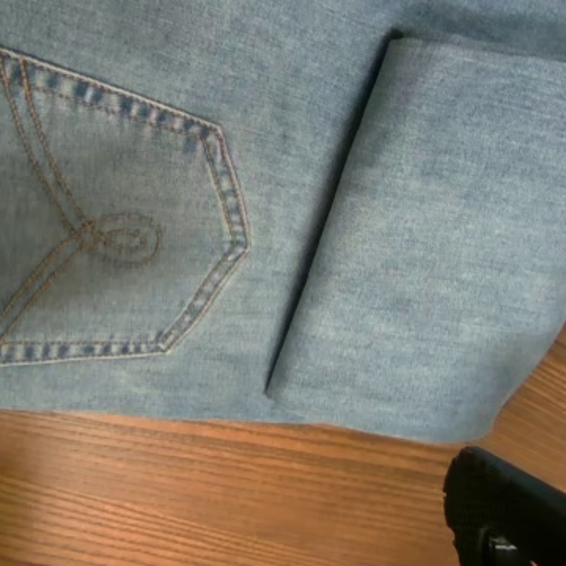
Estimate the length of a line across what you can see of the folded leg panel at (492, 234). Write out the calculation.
Actual size ≈ 18.8 cm
Opposite edges: (421, 438), (553, 62)
Size in the image = √((553 − 421)² + (438 − 62)²) = 398 px
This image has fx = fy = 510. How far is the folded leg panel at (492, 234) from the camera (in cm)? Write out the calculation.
Depth = focal length × actual size / size in the image = 510 × 18.8 / 398 = 24.1 cm
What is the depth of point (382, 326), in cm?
24.8
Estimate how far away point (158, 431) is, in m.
0.289
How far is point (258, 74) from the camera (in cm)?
20.4
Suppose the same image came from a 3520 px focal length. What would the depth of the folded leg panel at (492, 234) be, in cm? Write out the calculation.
Depth = focal length × actual size / size in the image = 3520 × 18.8 / 398 = 166.3 cm
